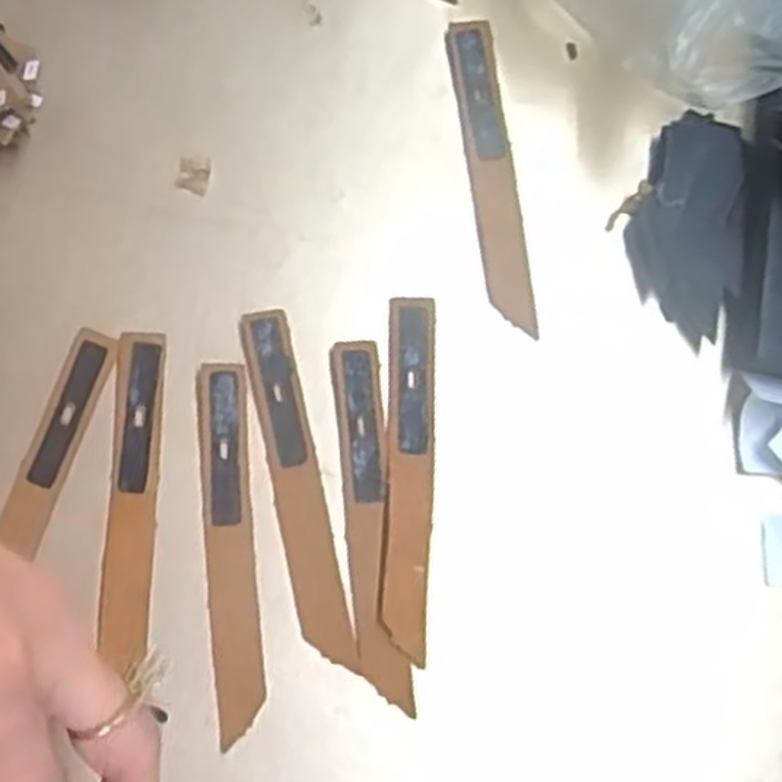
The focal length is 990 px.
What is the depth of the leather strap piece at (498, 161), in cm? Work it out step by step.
Edges: (466, 21), (518, 330)
Actual span ~ 11.8 cm
Span in pixels = sqrt((518 - 466)**2 + (330 - 21)**2) = 313 px
Depth = focal length * actual span / span in pixels = 990 * 11.8 / 313 = 37.3 cm
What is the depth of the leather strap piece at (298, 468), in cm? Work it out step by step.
Edges: (259, 312), (332, 663)
Actual span ~ 12.5 cm
Span in pixels = sqrt((332 - 259)**2 + (663 - 312)**2) = 359 px
Depth = focal length * actual span / span in pixels = 990 * 12.5 / 359 = 34.5 cm
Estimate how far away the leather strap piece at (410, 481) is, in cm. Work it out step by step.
Edges: (415, 297), (406, 658)
Actual span ~ 12.6 cm
Span in pixels = sqrt((415 - 406)**2 + (658 - 297)**2) = 361 px
Depth = focal length * actual span / span in pixels = 990 * 12.6 / 361 = 34.6 cm
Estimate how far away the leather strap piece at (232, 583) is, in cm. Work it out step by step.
Edges: (217, 365), (242, 735)
Actual span ~ 12.7 cm
Span in pixels = sqrt((242 - 217)**2 + (735 - 365)**2) = 371 px
Depth = focal length * actual span / span in pixels = 990 * 12.7 / 371 = 33.9 cm
